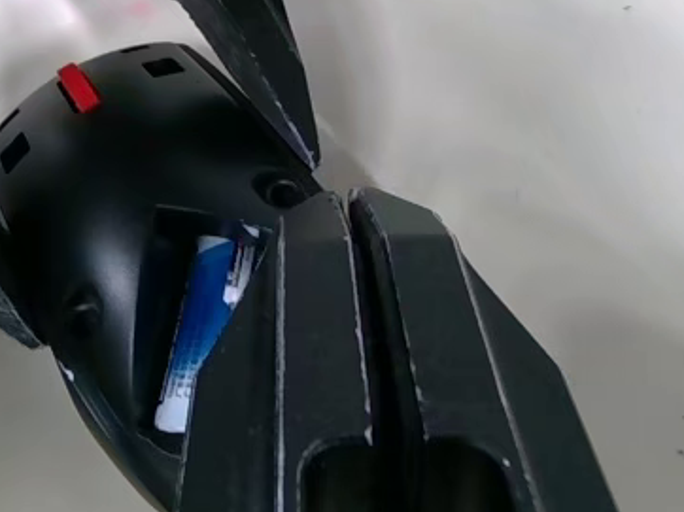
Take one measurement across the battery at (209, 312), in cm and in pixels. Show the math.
Physical size ~ 3.3 cm
Edge pixels: (179, 432), (229, 239)
Size in the image = sqrt((229 - 179)**2 + (432 - 239)**2) = 199 px
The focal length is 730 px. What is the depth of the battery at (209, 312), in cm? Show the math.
Depth = focal length * physical size / size in the image = 730 * 3.3 / 199 = 12.1 cm
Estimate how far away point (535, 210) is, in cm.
14.9
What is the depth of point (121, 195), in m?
0.132
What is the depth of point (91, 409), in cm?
12.3
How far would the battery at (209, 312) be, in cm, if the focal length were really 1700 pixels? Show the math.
Depth = focal length * physical size / size in the image = 1700 * 3.3 / 199 = 28.2 cm
